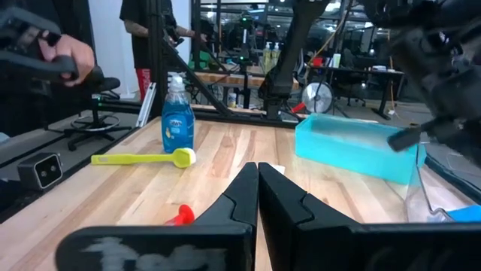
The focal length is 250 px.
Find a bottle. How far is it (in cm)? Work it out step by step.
Pixel: (177, 113)
Edge pixels: (162, 113), (192, 113)
Apparent size = 192 − 162 = 30 px
True size ≈ 6.3 cm
Depth = focal length × true size / apparent size = 250 × 6.3 / 30 = 52.5 cm
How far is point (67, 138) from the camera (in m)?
2.70
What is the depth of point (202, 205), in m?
0.38
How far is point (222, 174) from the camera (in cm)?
47.5
